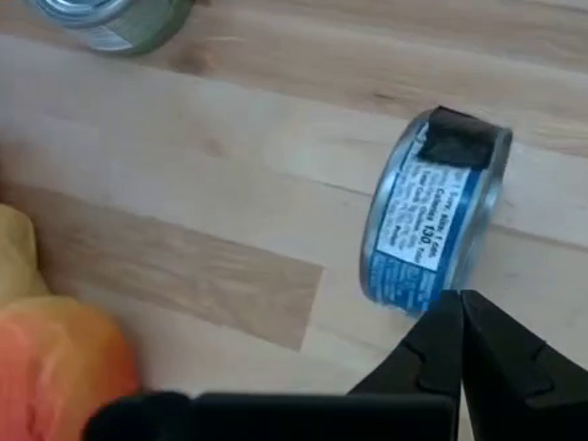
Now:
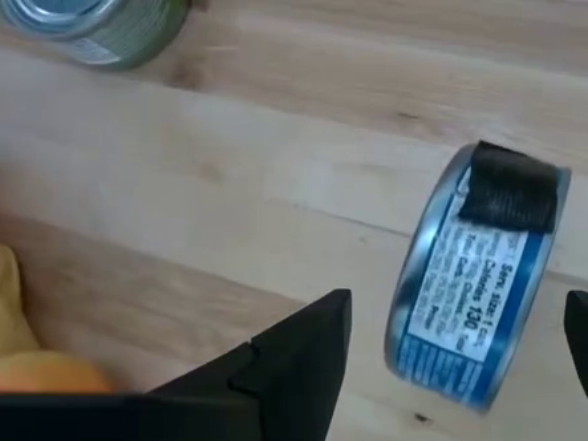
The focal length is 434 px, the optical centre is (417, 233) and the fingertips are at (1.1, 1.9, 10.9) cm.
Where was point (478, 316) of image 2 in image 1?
[431, 233]
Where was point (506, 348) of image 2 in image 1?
[453, 258]
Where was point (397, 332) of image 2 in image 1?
[368, 252]
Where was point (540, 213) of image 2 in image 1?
[480, 153]
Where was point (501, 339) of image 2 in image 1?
[448, 250]
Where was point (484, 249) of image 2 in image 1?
[436, 180]
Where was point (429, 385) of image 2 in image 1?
[395, 300]
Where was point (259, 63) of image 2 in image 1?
[256, 51]
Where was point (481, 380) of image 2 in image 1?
[434, 287]
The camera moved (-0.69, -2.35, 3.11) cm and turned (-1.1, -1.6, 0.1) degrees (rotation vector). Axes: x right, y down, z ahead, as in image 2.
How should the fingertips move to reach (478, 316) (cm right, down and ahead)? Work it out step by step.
In image 1: (431, 233)
Lens distortion: small
Corrected for the turn = (431, 233) rotated by (1.1, 1.6, -0.1) degrees = (443, 225)
Shift in y = 225 − 316 = -91 px
Pixels from centre = 225 − 233 = -8 px
Depth = (focal length × move down − pixels from centre × move ahead) ÷ shift = (434 × (-2.35) − (-8) × 3.11) ÷ (-91) = (-1019.9 − (-24.88)) ÷ (-91) = -995.02 ÷ (-91) = 10.9 cm
Right of the camera = (x − centre x) × depth ÷ focal length = (478 − 417) × 10.9 ÷ 434 = 1.5 cm
Down from the camera = (y − centre y) × depth ÷ focal length = (316 − 233) × 10.9 ÷ 434 = 2.1 cm
Offset = (right, down, depth) − fingertips = (1.5, 2.1, 10.9) − (1.1, 1.9, 10.9) = (0.4, 0.2, 0.0) cm
Is that point where the fingertips would close? yes
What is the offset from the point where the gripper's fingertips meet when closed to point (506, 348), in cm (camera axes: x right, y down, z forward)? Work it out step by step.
In image 1: (453, 258)
Lens distortion: small
Corrected for the turn = (453, 258) rotated by (1.1, 1.6, -0.1) degrees = (465, 250)
Shift in y = 250 − 348 = -98 px
Pixels from centre = 250 − 233 = 17 px
Depth = (focal length × move down − pixels from centre × move ahead) ÷ shift = (434 × (-2.35) − 17 × 3.11) ÷ (-98) = (-1019.9 − 52.87) ÷ (-98) = -1072.77 ÷ (-98) = 10.9 cm
Right of the camera = (x − centre x) × depth ÷ focal length = (506 − 417) × 10.9 ÷ 434 = 2.2 cm
Down from the camera = (y − centre y) × depth ÷ focal length = (348 − 233) × 10.9 ÷ 434 = 2.9 cm
Offset = (right, down, depth) − fingertips = (2.2, 2.9, 10.9) − (1.1, 1.9, 10.9) = (1.1, 1.0, 0.0) cm
Is that point where the fingertips would close? yes
